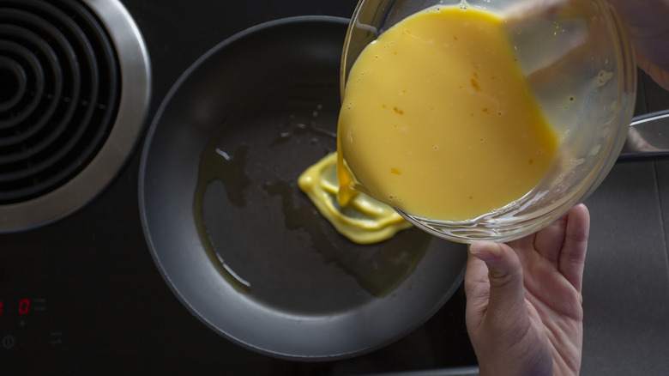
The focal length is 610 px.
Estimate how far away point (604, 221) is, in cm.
49.2
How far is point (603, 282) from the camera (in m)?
0.487
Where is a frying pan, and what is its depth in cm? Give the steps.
Position in the image: (265, 212)
Edge pixels: (201, 57), (350, 354)
Size in the image = sqrt((350 - 201)^2 + (354 - 57)^2) = 332 px
Physical size: about 27.0 cm
Distance from the camera = focal length * physical size / size in the image = 610 * 27.0 / 332 = 49.6 cm
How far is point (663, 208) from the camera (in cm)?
49.3
